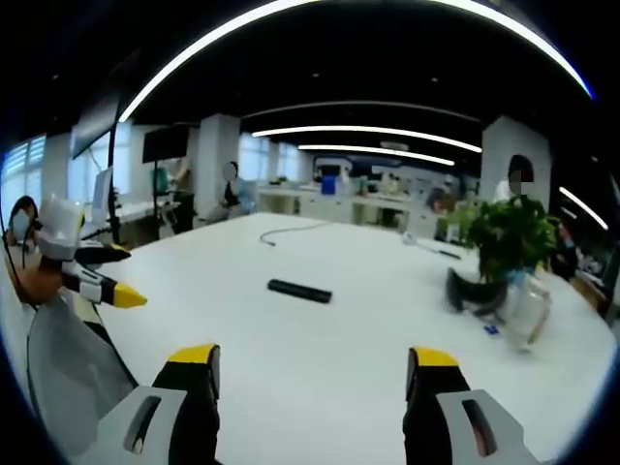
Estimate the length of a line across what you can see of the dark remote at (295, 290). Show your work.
True size ≈ 14.7 cm
Opposite edges: (267, 284), (330, 298)
Size in the image = √((330 − 267)² + (298 − 284)²) = 65 px
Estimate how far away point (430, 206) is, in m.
2.542
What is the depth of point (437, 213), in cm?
235.1
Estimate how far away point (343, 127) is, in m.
4.105
